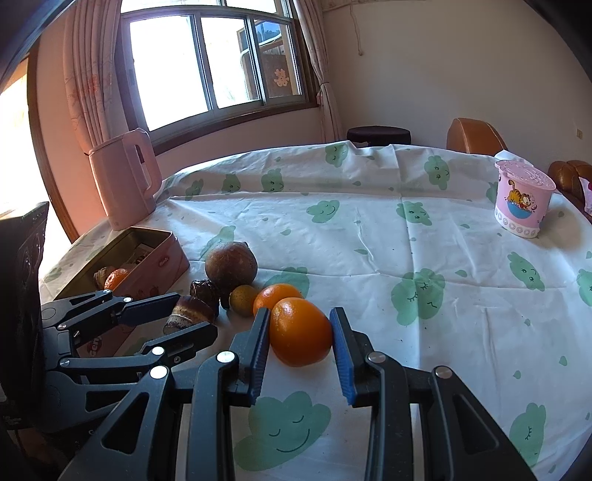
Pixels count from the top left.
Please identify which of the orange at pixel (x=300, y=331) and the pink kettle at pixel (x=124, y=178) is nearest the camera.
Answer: The orange.
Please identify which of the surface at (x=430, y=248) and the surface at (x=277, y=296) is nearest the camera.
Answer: The surface at (x=277, y=296).
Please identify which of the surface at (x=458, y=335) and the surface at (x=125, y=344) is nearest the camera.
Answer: The surface at (x=458, y=335).
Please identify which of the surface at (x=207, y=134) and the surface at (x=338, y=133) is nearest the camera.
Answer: The surface at (x=207, y=134).
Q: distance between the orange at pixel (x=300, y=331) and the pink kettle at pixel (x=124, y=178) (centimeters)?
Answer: ~51.9 cm.
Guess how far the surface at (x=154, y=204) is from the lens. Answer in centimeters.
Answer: ~46.9 cm.
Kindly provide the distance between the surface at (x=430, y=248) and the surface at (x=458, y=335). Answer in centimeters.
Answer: ~10.7 cm.
